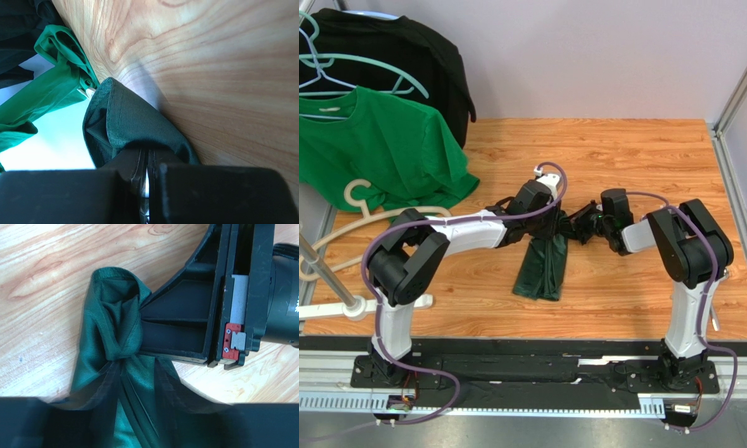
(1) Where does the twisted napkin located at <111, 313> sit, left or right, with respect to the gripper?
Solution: left
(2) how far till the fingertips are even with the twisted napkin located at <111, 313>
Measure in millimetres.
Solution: 31
